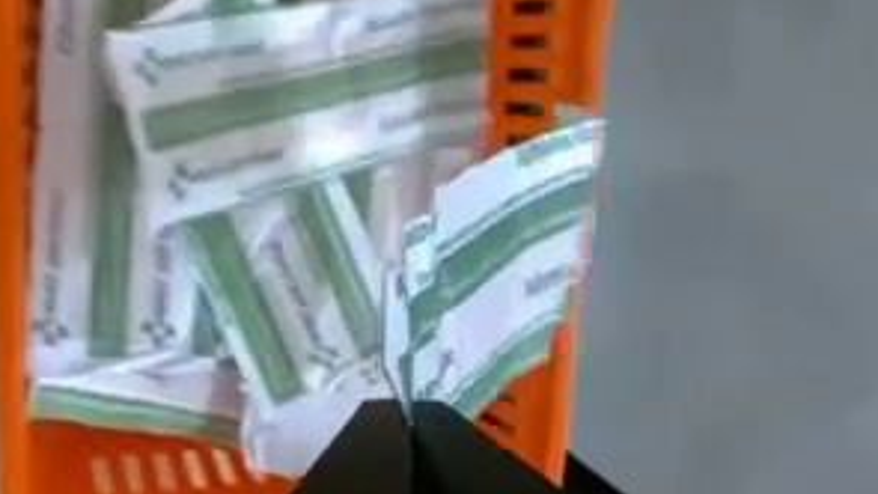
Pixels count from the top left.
### Does the left half of the photo contain less or more of the green-striped adhesive bandage packet near (x=284, y=96) than the right half?
More.

### Suppose the planner flips the frame vertically. Which side, right or left, holds the green-striped adhesive bandage packet near (x=284, y=96)?
Left.

